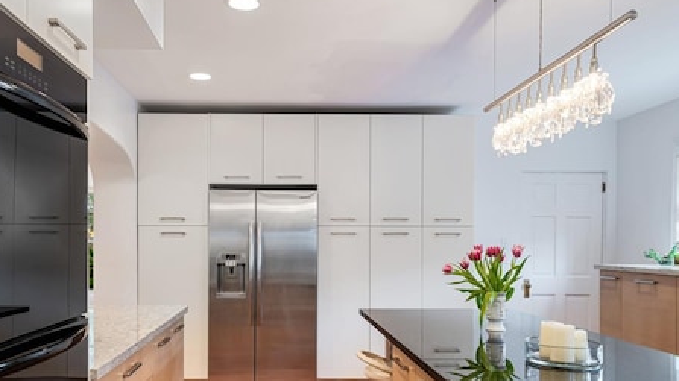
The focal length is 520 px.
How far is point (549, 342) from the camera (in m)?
1.641
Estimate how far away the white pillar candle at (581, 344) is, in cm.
158.5
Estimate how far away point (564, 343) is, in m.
1.595
